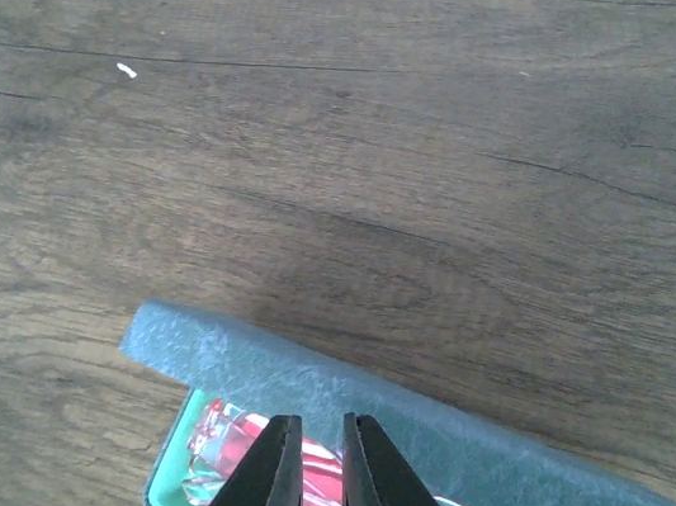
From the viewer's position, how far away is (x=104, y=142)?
256 mm

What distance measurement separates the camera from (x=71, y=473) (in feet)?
0.679

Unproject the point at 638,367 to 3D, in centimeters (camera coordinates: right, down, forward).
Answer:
(11.4, 4.3, 19.0)

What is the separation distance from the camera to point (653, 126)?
0.714 feet

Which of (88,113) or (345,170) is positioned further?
(88,113)

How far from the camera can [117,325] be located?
0.224 meters

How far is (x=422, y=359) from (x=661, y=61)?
16.9 centimetres

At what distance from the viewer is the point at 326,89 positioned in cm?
24.6

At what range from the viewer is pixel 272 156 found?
0.239 m

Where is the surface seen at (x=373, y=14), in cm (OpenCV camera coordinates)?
(1.8, -12.1, 25.5)

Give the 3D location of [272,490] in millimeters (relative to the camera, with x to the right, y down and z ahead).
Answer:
(-9, 32, 65)

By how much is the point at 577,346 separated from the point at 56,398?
22.6cm

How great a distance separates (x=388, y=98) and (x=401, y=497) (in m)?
0.206

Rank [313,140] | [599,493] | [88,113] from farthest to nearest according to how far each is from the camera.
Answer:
[88,113]
[313,140]
[599,493]

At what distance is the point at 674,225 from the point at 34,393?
287 mm

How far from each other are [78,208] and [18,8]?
150mm

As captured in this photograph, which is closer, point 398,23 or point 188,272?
point 188,272

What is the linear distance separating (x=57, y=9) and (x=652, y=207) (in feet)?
1.091

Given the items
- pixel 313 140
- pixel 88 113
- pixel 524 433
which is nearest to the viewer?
pixel 524 433

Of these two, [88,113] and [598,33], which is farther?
[88,113]

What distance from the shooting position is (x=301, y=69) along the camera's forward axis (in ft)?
0.826

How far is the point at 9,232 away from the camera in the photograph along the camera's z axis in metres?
0.248

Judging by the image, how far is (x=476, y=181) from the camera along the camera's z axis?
0.725ft
